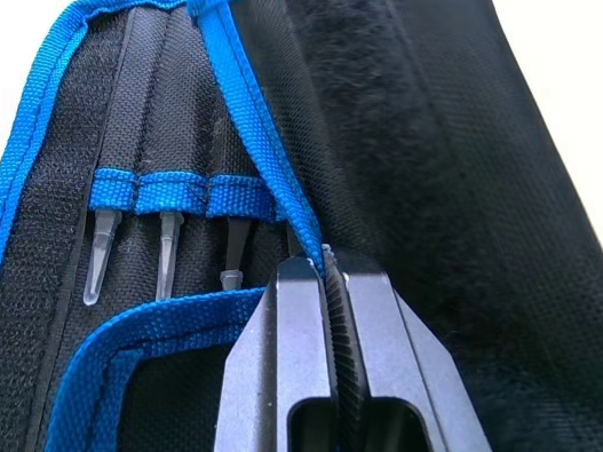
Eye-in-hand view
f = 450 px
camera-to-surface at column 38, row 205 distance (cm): 11.1
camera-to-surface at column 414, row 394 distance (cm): 6.0
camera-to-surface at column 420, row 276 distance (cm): 9.3
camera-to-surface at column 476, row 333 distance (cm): 8.6
